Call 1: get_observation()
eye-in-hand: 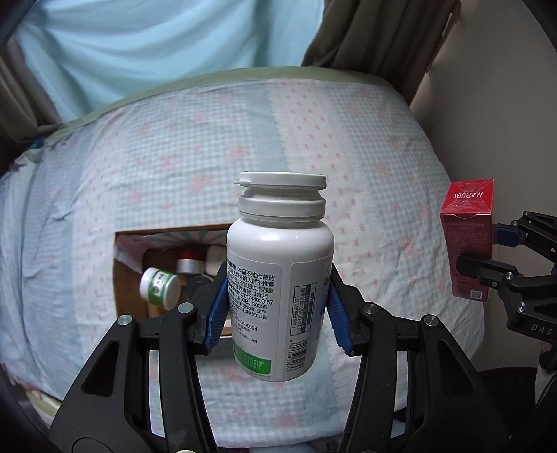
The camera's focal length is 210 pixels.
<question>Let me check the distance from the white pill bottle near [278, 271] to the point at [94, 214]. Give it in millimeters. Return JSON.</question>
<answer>{"result_mm": 559}</answer>
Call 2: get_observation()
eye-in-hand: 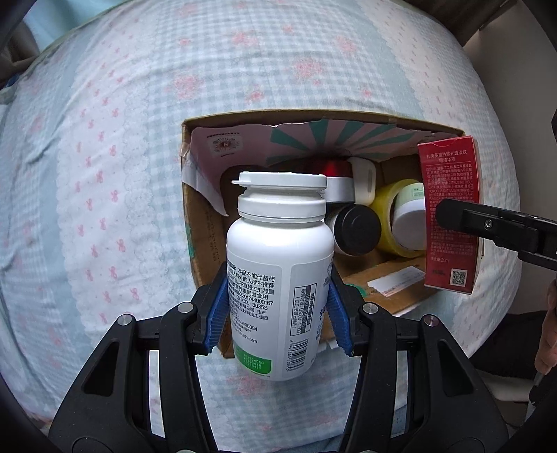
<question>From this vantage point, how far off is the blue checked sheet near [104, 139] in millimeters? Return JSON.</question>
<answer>{"result_mm": 200}</answer>
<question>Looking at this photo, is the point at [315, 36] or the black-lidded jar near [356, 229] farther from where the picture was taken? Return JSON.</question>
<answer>{"result": "point at [315, 36]"}</answer>
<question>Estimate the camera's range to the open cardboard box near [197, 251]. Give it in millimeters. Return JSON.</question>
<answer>{"result_mm": 128}</answer>
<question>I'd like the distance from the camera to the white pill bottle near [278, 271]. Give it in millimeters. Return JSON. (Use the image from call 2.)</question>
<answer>{"result_mm": 73}</answer>
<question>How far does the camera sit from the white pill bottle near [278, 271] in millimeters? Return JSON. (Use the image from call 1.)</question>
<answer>{"result_mm": 73}</answer>
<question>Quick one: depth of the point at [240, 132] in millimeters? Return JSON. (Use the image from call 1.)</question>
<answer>{"result_mm": 489}</answer>
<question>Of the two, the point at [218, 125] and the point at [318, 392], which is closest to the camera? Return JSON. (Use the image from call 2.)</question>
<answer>{"result": "point at [218, 125]"}</answer>
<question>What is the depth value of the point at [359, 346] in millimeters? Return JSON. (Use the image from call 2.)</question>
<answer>{"result_mm": 62}</answer>
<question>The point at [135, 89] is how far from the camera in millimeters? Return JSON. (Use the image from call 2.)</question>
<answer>{"result_mm": 209}</answer>
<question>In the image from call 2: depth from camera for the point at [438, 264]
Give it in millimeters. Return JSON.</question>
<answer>{"result_mm": 109}</answer>
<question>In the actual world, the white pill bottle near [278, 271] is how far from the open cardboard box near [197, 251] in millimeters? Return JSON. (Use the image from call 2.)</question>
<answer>{"result_mm": 75}</answer>
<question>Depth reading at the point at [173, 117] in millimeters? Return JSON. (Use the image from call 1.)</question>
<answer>{"result_mm": 490}</answer>
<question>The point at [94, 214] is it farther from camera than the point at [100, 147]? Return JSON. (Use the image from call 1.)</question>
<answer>{"result": false}</answer>
